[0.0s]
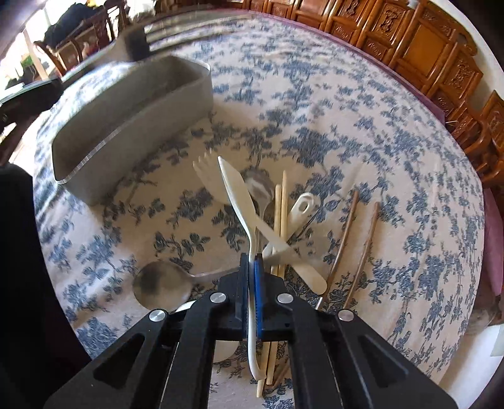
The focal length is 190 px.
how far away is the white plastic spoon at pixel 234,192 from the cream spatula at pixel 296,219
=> around 6.4 cm
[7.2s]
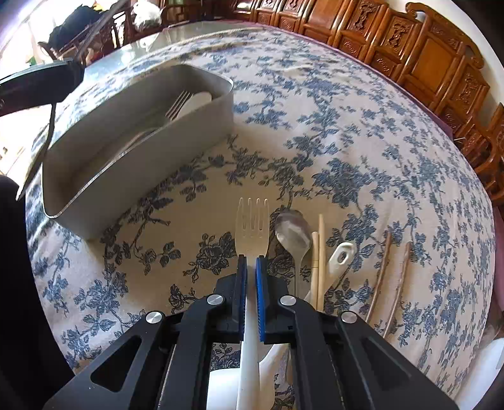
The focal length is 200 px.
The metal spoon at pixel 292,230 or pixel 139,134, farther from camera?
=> pixel 139,134
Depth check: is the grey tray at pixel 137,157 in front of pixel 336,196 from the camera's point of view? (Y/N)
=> Y
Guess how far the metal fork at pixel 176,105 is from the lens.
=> around 20.6 cm
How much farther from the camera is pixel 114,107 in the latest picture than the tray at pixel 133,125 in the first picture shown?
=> 2.6 cm
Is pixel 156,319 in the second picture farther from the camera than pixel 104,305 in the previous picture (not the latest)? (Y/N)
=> N
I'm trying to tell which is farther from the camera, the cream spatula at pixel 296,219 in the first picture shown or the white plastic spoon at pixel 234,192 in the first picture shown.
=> the cream spatula
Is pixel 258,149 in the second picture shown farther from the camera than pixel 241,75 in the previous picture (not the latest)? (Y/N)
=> N
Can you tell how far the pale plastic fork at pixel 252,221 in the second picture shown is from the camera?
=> around 15.1 cm
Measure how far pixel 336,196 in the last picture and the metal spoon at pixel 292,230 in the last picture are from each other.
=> around 6.0 cm
